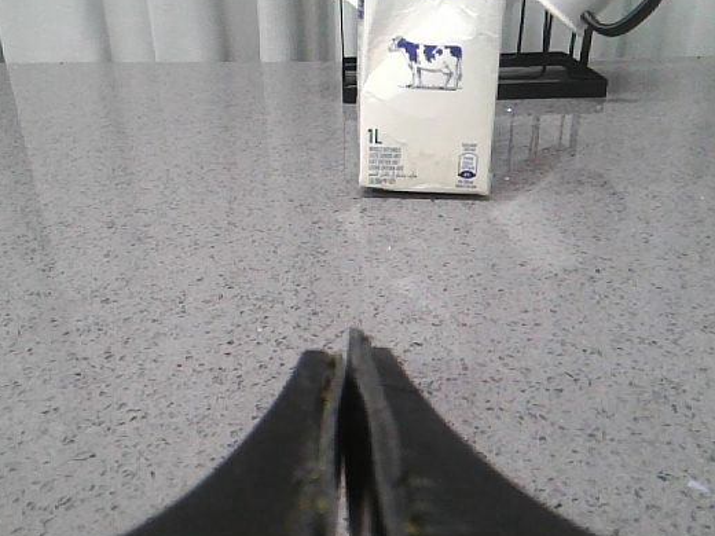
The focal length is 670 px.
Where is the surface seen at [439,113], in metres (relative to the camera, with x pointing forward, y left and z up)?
(0.357, -0.044, 0.083)

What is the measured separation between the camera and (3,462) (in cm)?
20.8

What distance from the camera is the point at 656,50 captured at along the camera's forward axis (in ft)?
2.404

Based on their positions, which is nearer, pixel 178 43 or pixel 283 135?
pixel 283 135

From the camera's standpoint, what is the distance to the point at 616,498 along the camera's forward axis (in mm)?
194

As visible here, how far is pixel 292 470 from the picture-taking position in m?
0.078

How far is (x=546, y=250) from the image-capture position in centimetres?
32.7

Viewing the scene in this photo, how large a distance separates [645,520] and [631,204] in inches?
8.92

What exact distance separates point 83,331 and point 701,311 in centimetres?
24.8

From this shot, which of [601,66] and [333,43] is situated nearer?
[601,66]

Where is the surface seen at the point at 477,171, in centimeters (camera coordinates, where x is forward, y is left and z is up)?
(37.2, -6.6, 5.4)

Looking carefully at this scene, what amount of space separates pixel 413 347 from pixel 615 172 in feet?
0.753

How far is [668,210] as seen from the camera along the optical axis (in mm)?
365

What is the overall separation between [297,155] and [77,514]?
30.7 centimetres

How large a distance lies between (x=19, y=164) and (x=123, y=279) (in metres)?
0.201

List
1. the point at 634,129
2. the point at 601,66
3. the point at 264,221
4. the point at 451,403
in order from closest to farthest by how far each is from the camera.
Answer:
the point at 451,403
the point at 264,221
the point at 634,129
the point at 601,66

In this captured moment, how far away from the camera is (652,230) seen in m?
0.345

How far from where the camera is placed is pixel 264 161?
0.448 metres

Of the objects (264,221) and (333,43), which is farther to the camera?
(333,43)

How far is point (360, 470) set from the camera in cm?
9.7

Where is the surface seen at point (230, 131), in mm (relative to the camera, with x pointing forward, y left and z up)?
(513, 98, 105)

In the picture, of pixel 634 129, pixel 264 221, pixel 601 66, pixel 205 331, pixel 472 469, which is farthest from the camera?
pixel 601 66

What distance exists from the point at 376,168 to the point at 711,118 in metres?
0.298
